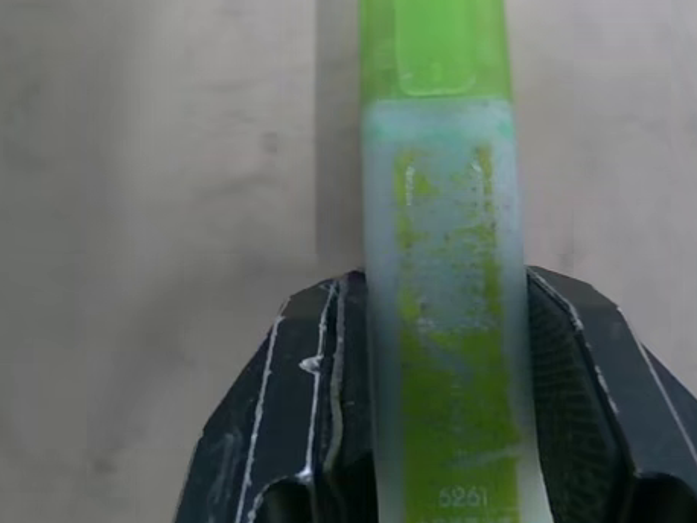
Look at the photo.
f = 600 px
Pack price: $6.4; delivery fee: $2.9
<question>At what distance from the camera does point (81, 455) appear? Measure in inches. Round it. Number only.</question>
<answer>4</answer>
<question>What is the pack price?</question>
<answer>The pack price is $6.4.</answer>
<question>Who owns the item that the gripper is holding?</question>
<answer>I can't tell from the photo who owns it.</answer>
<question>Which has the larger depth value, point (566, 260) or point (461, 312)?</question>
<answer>point (566, 260)</answer>
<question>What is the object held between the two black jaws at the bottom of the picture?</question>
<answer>It looks like a highlighter pen.</answer>
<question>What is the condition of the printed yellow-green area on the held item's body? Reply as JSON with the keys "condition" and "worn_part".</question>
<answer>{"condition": "worn and patchy", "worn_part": "upper part"}</answer>
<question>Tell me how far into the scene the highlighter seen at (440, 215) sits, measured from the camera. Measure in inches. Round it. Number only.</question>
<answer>3</answer>
